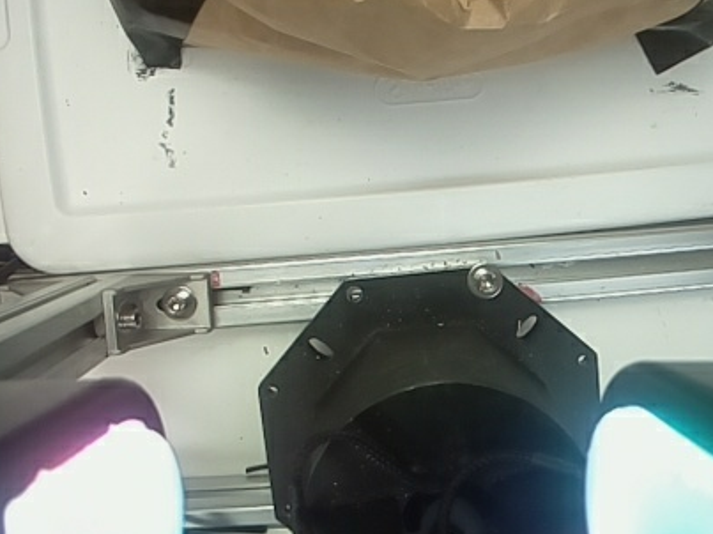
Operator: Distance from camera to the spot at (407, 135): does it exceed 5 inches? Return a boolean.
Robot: true
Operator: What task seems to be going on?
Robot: Unclear; no object is being held
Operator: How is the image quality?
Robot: The image is somewhat soft and grainy, with overexposed bright patches in the lower corners.
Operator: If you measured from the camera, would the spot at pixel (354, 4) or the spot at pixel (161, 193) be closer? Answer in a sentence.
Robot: Out of the spot at pixel (354, 4) and the spot at pixel (161, 193), closest to the camera is the spot at pixel (354, 4).
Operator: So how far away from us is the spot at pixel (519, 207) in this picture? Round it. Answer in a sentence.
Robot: The distance between the lens and the spot at pixel (519, 207) is 11 inches.
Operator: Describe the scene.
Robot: A white surface with rounded corners and dark scuff marks fills the upper part of the view, with brown paper-like material and black pieces at the top edge. Below it, silvery metal rails run across the frame, joined by a bracket with screws at the left. A black angular plate with a dark rounded center is at the bottom, between two glowing, rounded shapes at the lower corners.
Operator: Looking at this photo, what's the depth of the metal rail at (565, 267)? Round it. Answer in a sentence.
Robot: Relative to the camera, the metal rail at (565, 267) sits at a depth of 11 inches.
